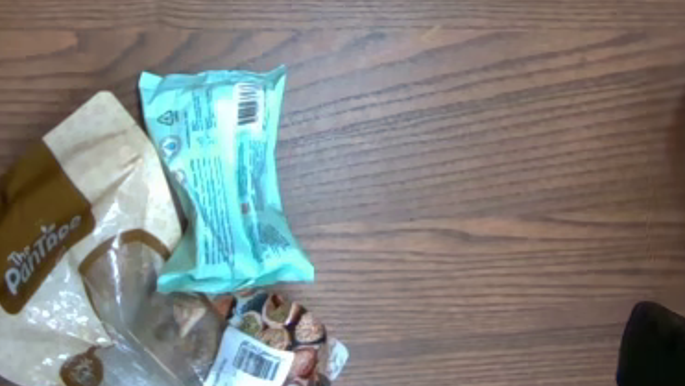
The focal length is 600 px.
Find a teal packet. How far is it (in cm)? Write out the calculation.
Position in the image: (211, 111)
Edge pixels: (215, 71), (237, 290)
Apparent size = √((237 − 215)² + (290 − 71)²) = 220 px
Actual size ≈ 12.6 cm
Depth = focal length × actual size / apparent size = 600 × 12.6 / 220 = 34.4 cm
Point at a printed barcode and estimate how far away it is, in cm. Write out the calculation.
Position in the image: (257, 364)
Edge pixels: (236, 353), (275, 373)
Apparent size = √((275 − 236)² + (373 − 353)²) = 44 px
Actual size ≈ 2.3 cm
Depth = focal length × actual size / apparent size = 600 × 2.3 / 44 = 31.4 cm
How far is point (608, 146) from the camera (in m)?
0.399
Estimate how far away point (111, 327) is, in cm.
31.6
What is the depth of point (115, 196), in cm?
31.6
